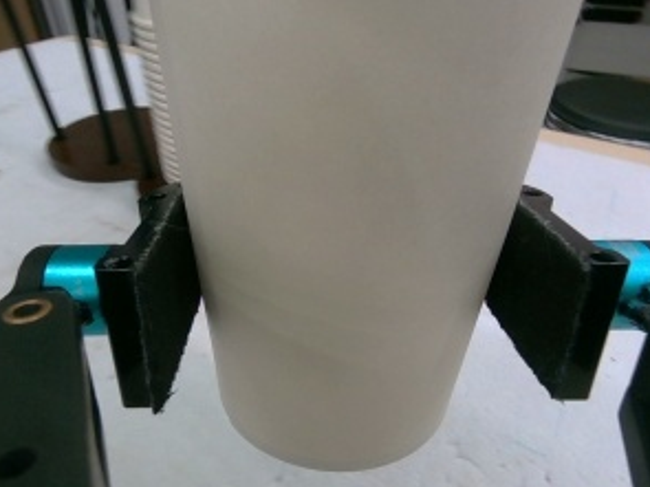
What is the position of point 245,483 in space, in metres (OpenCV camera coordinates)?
(-0.026, 0.078, 0.154)

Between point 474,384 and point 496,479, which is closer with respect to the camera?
point 496,479

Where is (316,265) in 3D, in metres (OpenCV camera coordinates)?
(-0.001, 0.003, 0.072)

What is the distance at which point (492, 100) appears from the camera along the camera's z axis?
2.43 inches

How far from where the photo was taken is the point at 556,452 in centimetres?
16.5

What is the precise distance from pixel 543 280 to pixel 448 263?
19 millimetres

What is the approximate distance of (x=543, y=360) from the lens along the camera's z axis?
0.08 m

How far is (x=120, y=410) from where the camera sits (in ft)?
0.57

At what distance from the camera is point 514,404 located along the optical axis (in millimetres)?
180

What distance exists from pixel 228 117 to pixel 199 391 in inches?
5.64

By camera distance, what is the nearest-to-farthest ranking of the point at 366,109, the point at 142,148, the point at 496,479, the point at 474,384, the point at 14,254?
the point at 366,109 → the point at 496,479 → the point at 474,384 → the point at 14,254 → the point at 142,148

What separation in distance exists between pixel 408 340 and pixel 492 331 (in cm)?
13.8

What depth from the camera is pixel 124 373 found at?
0.07m

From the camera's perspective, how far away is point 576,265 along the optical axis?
74mm

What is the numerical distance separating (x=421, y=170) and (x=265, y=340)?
0.04m

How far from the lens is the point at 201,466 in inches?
6.23

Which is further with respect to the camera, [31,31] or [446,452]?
[31,31]

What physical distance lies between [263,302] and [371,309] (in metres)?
0.02

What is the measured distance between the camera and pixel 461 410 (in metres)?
0.18

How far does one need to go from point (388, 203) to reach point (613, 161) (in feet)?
1.07

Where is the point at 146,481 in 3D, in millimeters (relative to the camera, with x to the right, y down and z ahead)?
(-59, 78, 154)

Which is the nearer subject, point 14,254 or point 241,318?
point 241,318

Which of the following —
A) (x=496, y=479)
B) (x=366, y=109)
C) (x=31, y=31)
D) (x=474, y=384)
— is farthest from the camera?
(x=31, y=31)
